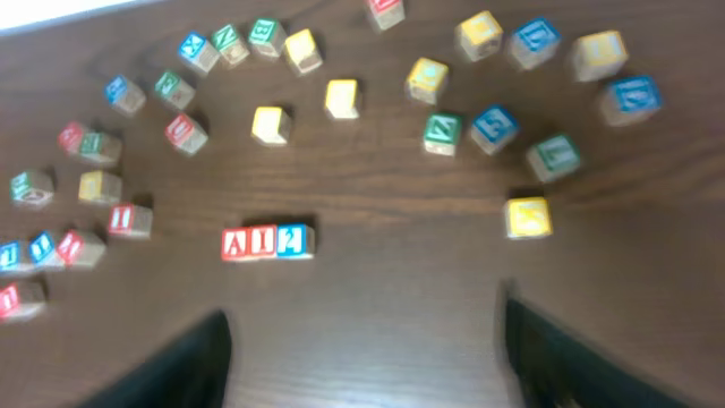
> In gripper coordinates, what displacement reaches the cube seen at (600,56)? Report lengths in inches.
8.8 in right; 2.1 in up; 11.5 in forward.
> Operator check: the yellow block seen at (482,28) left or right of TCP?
Right.
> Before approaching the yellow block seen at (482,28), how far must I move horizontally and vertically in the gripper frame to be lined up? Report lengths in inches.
4.8 in right; 3.0 in up.
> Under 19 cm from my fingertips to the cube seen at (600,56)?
No.
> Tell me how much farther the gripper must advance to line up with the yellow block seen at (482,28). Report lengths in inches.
13.2 in.
